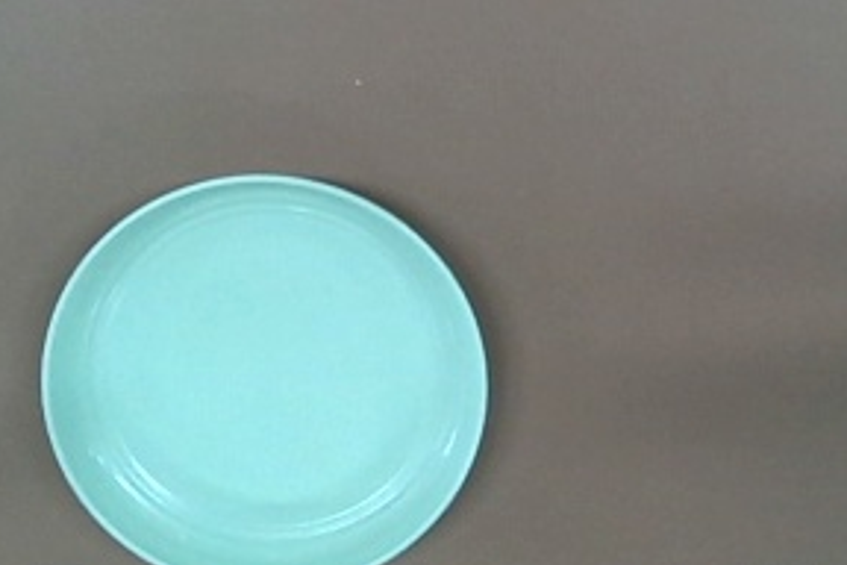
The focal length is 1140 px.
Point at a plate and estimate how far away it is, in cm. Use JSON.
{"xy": [260, 354], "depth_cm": 53.3}
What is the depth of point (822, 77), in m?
0.525
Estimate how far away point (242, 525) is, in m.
0.542
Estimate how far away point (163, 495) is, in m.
0.538
